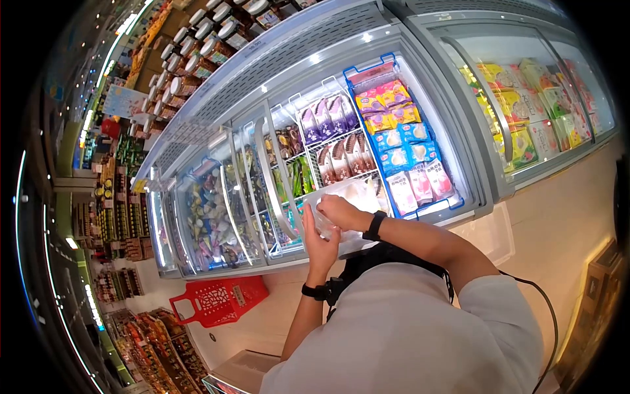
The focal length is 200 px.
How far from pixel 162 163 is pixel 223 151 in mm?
684

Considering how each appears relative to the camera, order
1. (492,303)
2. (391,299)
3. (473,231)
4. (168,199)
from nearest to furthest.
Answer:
(492,303), (391,299), (473,231), (168,199)

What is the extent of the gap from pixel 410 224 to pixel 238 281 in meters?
1.68

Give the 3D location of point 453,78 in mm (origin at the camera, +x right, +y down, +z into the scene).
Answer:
(443, -435, 485)

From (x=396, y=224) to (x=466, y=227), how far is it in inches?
41.21

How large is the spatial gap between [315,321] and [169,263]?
206.8cm

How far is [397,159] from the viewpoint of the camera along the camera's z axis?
2.629ft

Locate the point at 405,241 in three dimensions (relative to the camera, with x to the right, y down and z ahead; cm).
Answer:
(17.6, 7.5, 40.5)

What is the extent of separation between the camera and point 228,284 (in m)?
1.54

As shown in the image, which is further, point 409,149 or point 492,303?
point 409,149

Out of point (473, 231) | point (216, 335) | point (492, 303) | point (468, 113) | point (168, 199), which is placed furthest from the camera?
point (216, 335)

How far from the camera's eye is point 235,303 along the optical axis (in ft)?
4.78

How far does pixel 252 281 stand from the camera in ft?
5.70

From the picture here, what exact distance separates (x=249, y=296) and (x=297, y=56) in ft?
6.01

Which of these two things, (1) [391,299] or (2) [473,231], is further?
(2) [473,231]

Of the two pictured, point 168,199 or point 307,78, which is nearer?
point 307,78

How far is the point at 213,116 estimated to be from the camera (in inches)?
35.95

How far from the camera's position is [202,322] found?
1465 mm

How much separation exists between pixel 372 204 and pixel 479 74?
66.1cm

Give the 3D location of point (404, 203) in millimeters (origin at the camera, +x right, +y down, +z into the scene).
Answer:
(325, -13, 771)

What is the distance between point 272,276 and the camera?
1.83 metres

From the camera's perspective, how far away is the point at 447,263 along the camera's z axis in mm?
329

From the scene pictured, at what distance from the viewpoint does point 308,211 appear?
48.1cm
